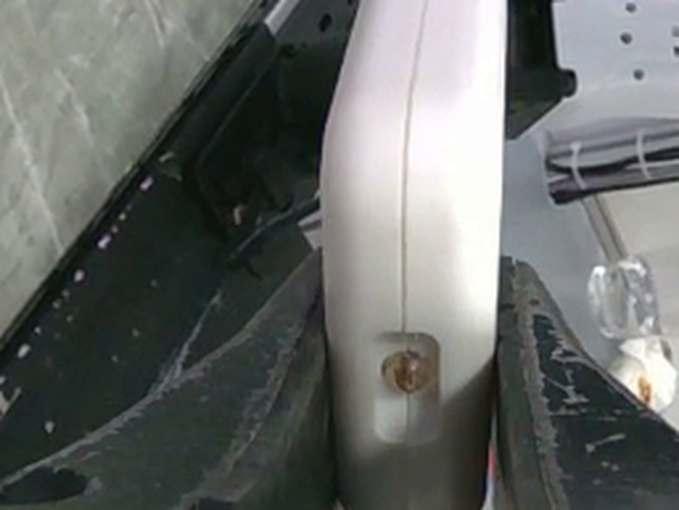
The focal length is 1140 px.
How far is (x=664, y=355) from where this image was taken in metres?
1.00

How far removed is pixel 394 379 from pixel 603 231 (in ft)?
3.03

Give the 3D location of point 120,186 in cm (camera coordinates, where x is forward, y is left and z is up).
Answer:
(50.6, 9.3, 3.0)

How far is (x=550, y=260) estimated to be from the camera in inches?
34.66

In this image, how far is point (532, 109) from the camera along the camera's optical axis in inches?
20.05

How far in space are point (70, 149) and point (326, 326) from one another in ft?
1.25

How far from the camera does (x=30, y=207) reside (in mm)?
453

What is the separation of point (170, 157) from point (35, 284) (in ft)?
0.32

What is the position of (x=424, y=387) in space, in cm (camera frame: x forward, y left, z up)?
(9.8, -0.7, -1.1)

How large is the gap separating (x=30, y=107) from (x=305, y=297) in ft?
1.19

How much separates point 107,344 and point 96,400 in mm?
22

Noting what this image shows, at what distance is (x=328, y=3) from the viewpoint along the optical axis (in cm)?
64.5

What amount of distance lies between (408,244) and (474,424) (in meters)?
0.02

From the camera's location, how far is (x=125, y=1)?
1.685 feet

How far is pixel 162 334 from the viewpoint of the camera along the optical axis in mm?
503

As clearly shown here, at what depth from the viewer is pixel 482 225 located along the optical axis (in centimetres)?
10.4

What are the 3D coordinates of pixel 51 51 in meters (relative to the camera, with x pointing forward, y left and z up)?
(0.473, 0.116, 0.083)

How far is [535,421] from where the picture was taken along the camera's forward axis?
8.9 centimetres
